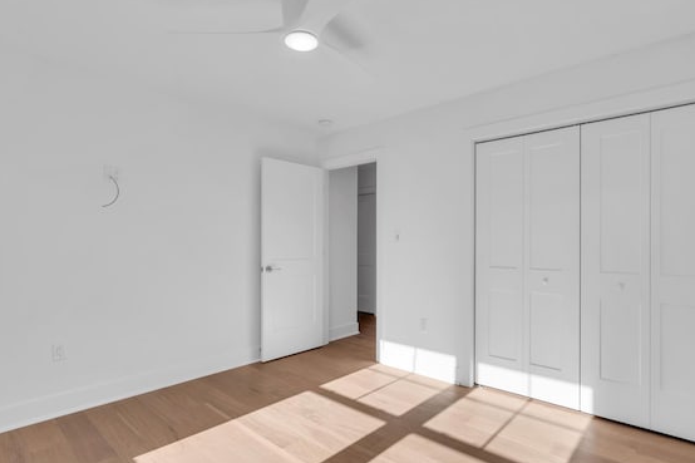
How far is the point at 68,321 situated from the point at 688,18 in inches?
177

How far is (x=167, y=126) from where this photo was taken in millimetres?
3414

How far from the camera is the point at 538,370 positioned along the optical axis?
9.86 ft

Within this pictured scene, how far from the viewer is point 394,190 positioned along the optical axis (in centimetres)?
392

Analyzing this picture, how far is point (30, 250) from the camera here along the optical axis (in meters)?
2.68

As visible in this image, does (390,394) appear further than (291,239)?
No

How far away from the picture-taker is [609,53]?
8.68 ft

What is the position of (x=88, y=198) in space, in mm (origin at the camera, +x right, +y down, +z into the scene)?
(-1989, -248, 2944)

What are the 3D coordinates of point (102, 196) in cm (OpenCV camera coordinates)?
(-193, -27, 301)

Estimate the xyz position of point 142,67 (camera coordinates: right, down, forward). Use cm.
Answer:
(-153, -123, 289)

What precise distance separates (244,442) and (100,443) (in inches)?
35.0

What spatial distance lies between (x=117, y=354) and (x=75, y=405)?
424 mm

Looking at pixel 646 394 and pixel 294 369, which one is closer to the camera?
pixel 646 394

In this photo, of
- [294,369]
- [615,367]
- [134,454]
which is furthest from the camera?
[294,369]

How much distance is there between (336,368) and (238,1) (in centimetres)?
314

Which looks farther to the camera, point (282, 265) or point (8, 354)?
point (282, 265)

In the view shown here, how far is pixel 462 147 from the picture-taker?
136 inches

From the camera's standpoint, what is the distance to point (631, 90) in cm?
260

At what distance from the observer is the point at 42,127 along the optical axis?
275 cm

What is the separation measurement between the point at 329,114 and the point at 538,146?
200 centimetres

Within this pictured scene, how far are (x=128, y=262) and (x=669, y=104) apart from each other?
13.4 ft

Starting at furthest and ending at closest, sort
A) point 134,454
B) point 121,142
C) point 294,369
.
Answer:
point 294,369 → point 121,142 → point 134,454

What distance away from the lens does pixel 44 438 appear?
2.42 meters
